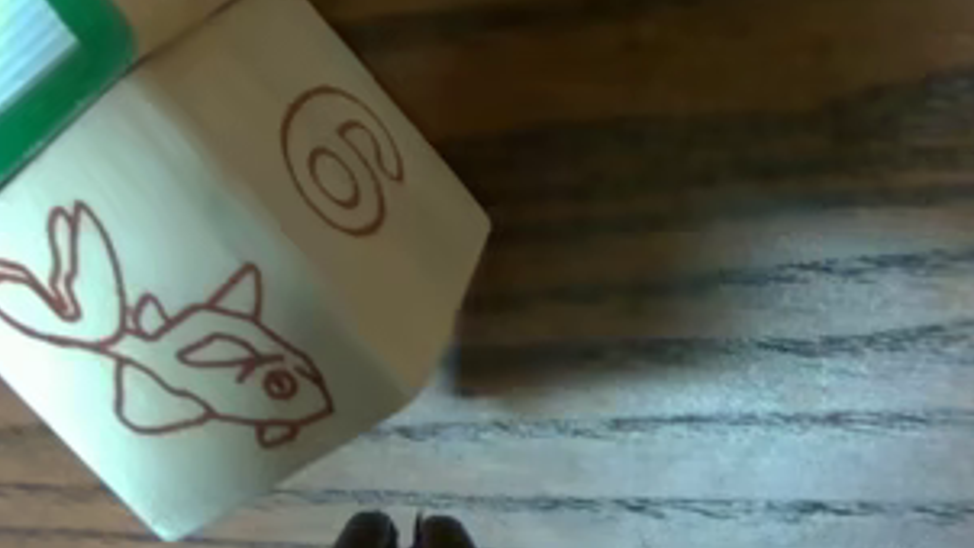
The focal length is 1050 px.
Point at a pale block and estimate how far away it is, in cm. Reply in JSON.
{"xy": [204, 275], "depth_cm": 6.7}
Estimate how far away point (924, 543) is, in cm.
10.2
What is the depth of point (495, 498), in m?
0.11
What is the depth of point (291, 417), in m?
0.07
